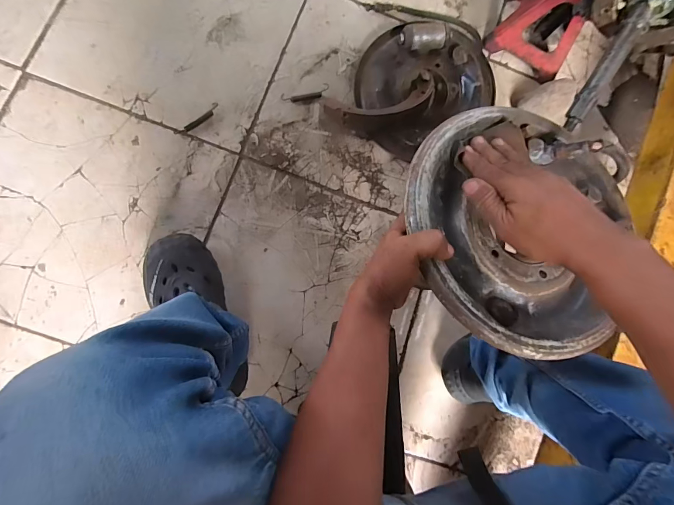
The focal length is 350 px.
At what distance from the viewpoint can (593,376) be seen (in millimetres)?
456

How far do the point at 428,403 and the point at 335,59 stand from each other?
68.4 centimetres

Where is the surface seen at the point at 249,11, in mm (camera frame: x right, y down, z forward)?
(-172, -471, 658)

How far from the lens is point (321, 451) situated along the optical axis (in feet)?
0.881

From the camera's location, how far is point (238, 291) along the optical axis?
2.014ft

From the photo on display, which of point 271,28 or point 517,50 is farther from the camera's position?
point 517,50

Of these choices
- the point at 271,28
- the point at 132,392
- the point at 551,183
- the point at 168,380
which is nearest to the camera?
the point at 132,392

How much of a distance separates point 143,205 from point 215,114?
8.28 inches

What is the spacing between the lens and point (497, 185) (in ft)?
1.128

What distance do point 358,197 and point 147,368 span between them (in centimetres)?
52.6

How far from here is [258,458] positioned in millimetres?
254

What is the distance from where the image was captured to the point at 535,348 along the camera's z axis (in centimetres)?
34.3

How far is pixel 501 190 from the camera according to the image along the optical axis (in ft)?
1.117

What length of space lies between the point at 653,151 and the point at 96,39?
1.027 m

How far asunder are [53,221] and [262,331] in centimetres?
39.9

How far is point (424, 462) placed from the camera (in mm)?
638

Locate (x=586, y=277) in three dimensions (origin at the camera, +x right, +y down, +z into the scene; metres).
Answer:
(0.202, 0.020, 0.295)

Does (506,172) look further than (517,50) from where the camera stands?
No

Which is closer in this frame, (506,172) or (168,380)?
(168,380)

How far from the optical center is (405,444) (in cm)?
63.7

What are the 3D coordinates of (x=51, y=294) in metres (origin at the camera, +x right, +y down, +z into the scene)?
(-0.473, 0.069, 0.562)

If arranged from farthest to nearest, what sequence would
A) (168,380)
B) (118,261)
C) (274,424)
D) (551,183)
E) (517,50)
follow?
(517,50) → (118,261) → (551,183) → (274,424) → (168,380)

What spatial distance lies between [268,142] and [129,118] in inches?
9.83
